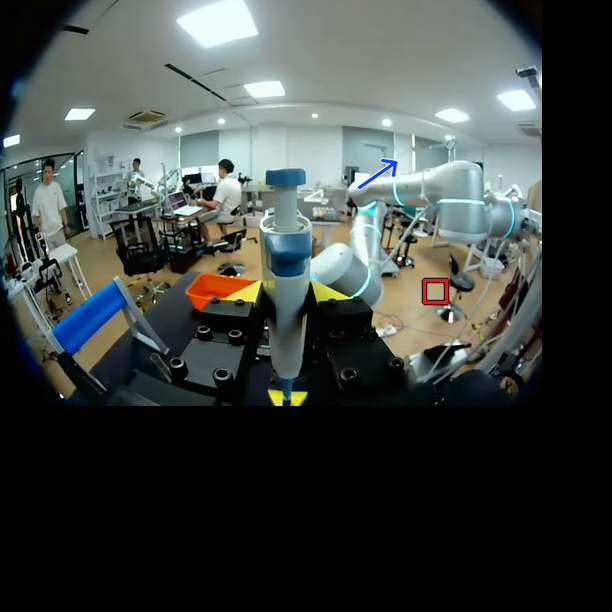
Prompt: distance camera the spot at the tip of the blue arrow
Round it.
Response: Approximately 4.6 meters.

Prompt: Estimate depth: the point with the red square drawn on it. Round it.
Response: Approximately 1.4 meters.

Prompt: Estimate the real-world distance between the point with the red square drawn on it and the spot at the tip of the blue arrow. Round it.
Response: Approximately 4.3 meters.

